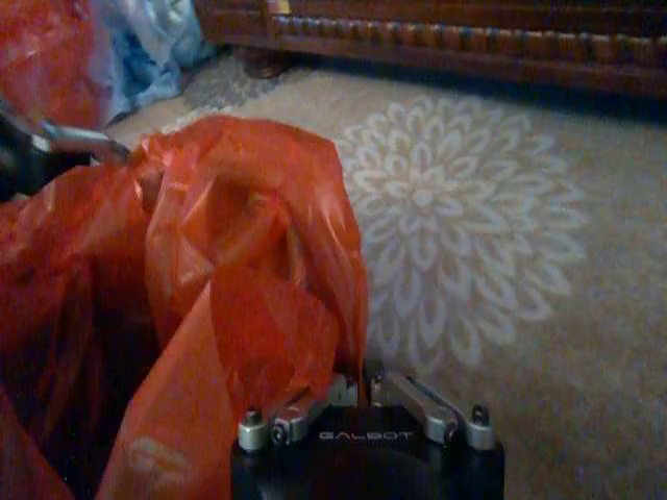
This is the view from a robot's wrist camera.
From the viewpoint of this photo, point (537, 33) is 467 mm away.
Of point (520, 205) and point (164, 113), the camera is farther from point (164, 113).
Along the optical axis, point (411, 248) is offset behind point (535, 299) by 84 mm.
Measured from the camera, the closer of point (532, 196) and point (354, 72) is point (532, 196).
Straight-line distance, point (537, 33) to point (411, 248): 282 mm.
